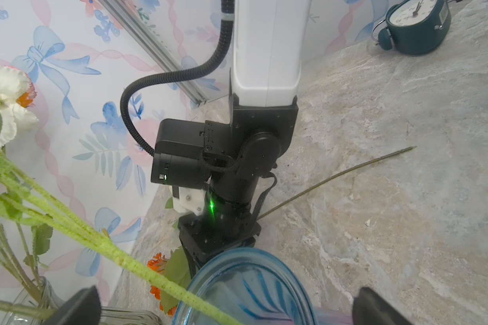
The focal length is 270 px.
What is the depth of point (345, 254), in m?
0.340
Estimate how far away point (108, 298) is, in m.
0.607
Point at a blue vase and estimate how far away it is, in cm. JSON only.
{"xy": [245, 281], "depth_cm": 17.8}
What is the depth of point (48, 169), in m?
0.559
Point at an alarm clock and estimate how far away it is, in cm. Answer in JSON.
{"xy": [419, 18], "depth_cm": 41.4}
